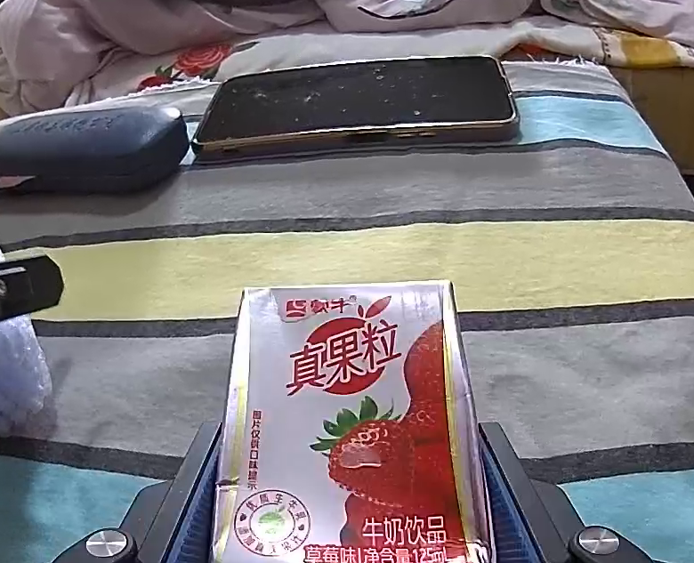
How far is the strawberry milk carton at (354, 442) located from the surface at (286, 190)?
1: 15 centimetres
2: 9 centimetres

1

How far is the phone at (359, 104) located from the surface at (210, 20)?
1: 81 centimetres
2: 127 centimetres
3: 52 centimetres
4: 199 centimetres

3

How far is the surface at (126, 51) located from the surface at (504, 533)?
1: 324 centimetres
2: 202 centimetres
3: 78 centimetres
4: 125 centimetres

3

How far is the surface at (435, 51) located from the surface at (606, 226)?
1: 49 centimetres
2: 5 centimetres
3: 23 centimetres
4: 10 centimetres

1

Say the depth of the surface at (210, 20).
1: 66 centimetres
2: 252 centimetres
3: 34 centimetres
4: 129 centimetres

1

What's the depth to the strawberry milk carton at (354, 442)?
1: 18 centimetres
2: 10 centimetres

2

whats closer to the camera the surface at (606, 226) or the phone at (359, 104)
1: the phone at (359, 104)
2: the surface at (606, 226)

2

